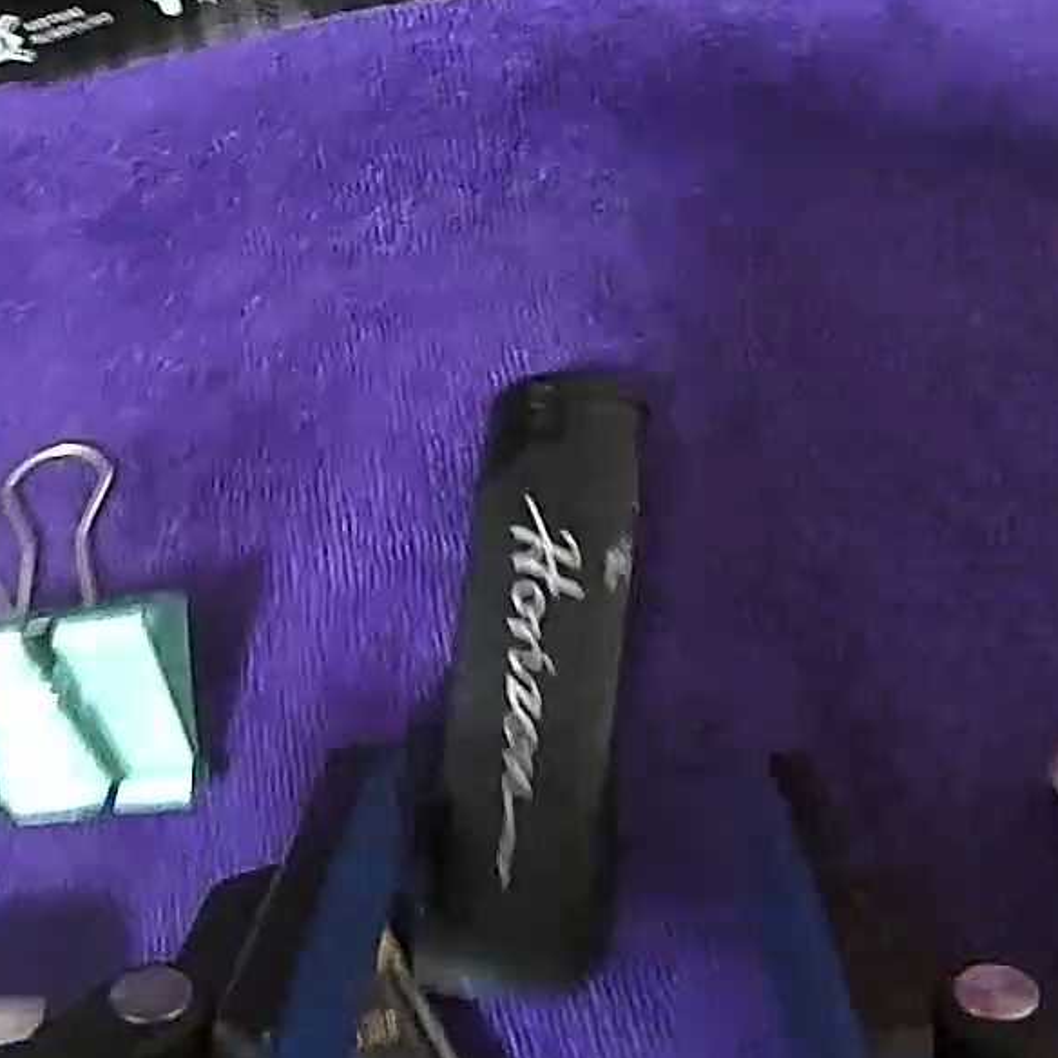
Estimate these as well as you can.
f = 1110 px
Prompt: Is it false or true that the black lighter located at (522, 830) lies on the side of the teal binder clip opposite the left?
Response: True.

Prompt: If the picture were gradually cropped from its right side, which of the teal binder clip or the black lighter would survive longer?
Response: The teal binder clip.

